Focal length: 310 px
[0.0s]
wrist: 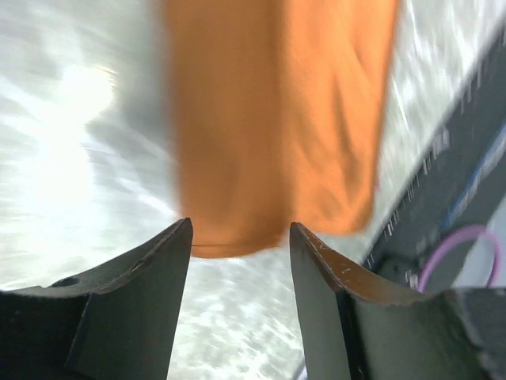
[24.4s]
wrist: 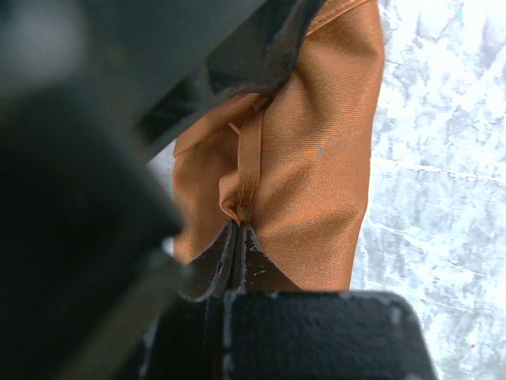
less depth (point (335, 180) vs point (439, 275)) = point (335, 180)
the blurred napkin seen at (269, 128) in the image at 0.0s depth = 22 cm
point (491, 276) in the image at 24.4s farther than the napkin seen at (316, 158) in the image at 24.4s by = 3 cm
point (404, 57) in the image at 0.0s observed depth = 23 cm
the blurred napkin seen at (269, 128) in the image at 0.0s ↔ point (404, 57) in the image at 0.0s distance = 12 cm
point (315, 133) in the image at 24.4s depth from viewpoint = 13 cm
